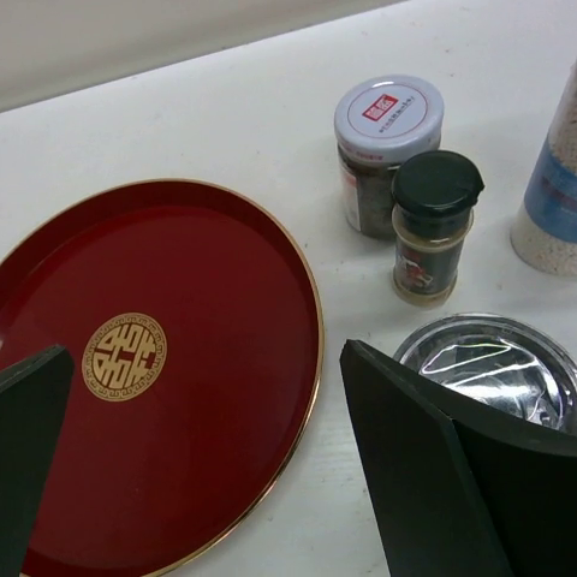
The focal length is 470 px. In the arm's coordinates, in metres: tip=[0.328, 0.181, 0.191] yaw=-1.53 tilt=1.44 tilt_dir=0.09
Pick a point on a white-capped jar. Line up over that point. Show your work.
White-capped jar: pixel (388, 119)
Where the gripper would land: (303, 465)
Offset right in the image ≈ 0.084 m
Offset up in the image ≈ 0.166 m
Image right, in the arm's axes = (cos(yaw), sin(yaw)) = (cos(-1.53), sin(-1.53)) = (0.041, -0.999)
Image up, in the arm's axes = (-sin(yaw), cos(yaw)) = (0.999, 0.041)
Move = offset right * image right + offset up * image up = 0.084 * (0.041, -0.999) + 0.166 * (0.999, 0.041) = (0.169, -0.077) m
Goal = tip + move = (0.328, 0.181) + (0.169, -0.077) = (0.497, 0.104) m
Distance to move = sqrt(0.169^2 + (-0.077)^2) = 0.186 m
Already lined up (within 0.02 m)? 0.186 >= 0.02, so no
